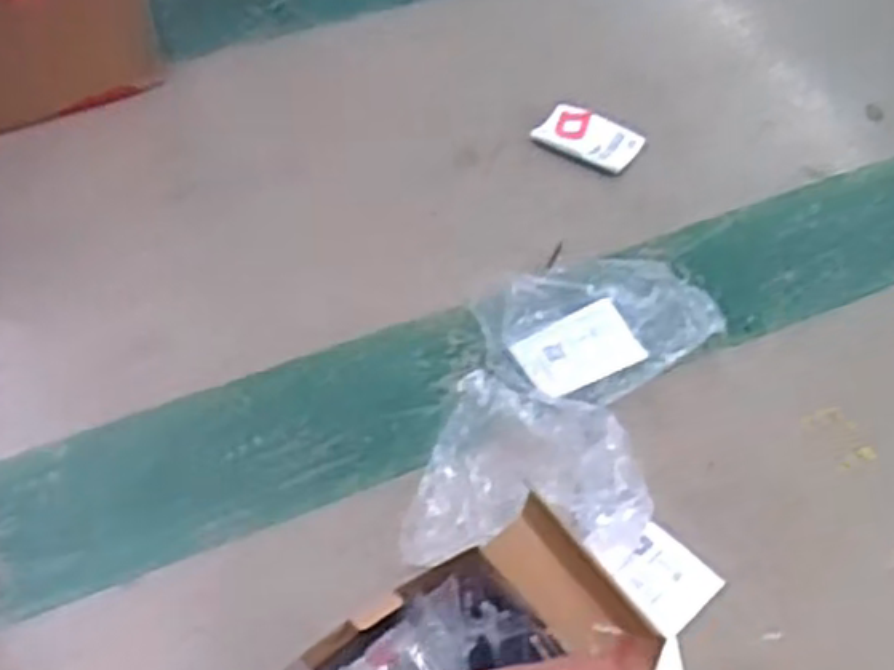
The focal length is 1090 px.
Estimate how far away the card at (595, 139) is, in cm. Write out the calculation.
Opposite edges: (545, 119), (635, 158)
Real size ≈ 10.5 cm
Apparent size = √((635 − 545)² + (158 − 119)²) = 98 px
Distance = focal length × real size / apparent size = 1090 × 10.5 / 98 = 116.8 cm
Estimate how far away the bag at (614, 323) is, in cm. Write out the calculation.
Opposite edges: (486, 361), (717, 303)
Real size ≈ 21.7 cm
Apparent size = √((717 − 486)² + (361 − 303)²) = 238 px
Distance = focal length × real size / apparent size = 1090 × 21.7 / 238 = 99.4 cm
